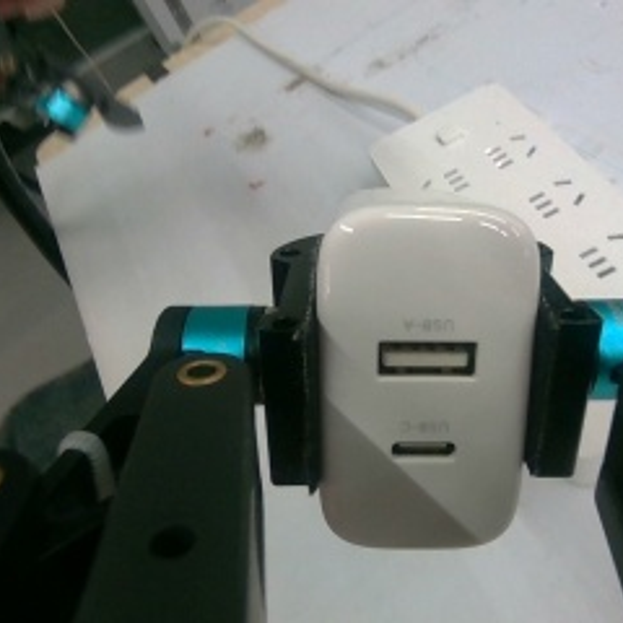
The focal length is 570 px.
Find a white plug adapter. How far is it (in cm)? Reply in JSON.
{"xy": [427, 273], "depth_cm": 8.7}
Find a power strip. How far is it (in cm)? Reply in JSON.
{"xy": [481, 149], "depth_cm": 29.7}
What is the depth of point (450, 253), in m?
0.09
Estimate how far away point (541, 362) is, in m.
0.09
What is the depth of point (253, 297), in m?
0.33
